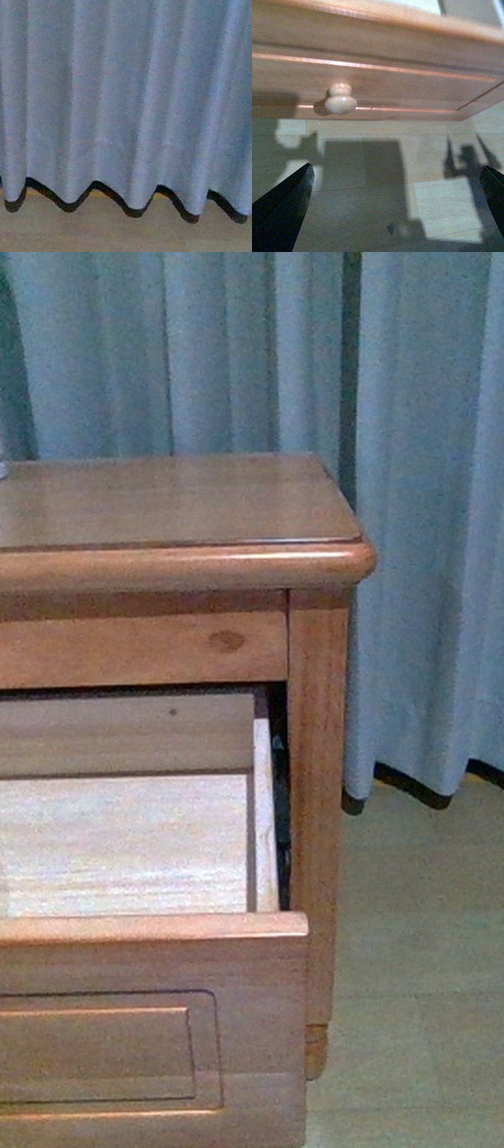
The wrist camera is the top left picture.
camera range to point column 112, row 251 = 0.937 m.
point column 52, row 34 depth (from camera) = 0.889 m.
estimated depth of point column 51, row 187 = 1.036 m.
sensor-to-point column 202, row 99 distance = 0.946 m.
